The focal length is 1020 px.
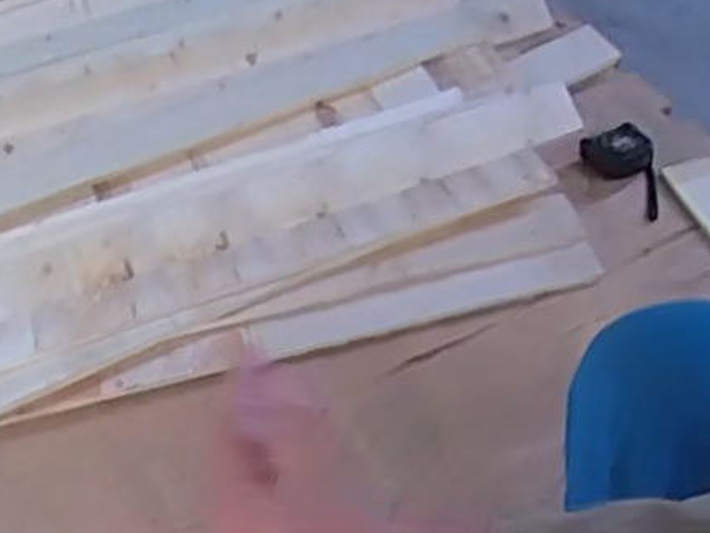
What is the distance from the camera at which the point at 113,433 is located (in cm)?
103.2

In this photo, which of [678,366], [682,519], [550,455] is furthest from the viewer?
[550,455]

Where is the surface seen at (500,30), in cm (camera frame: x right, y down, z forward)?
(20.2, -32.8, 142.8)

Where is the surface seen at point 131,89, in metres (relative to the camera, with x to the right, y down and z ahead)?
(-0.299, -0.237, 1.363)

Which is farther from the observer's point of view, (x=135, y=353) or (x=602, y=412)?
(x=135, y=353)

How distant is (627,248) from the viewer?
1130 mm

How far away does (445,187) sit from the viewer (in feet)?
3.945

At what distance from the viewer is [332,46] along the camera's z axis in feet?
4.636

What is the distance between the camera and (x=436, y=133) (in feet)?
4.077

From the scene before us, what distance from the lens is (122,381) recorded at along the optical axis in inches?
41.53

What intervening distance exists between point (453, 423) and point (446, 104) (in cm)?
44.7

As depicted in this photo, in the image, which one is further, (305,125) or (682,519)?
(305,125)

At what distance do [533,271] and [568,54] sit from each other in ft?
1.239

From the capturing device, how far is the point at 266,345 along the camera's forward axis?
1.066m

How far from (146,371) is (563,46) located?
70.5 cm

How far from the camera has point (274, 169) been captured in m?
1.226

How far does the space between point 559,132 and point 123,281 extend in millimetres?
551

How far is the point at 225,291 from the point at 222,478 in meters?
0.643

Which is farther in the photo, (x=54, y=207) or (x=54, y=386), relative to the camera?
(x=54, y=207)

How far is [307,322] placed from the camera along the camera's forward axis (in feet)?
3.578

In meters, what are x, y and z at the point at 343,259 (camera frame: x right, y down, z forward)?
(-0.013, -0.007, 1.130)

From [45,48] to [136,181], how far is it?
1.180 ft

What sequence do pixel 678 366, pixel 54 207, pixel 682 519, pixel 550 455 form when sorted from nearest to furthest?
1. pixel 682 519
2. pixel 678 366
3. pixel 550 455
4. pixel 54 207
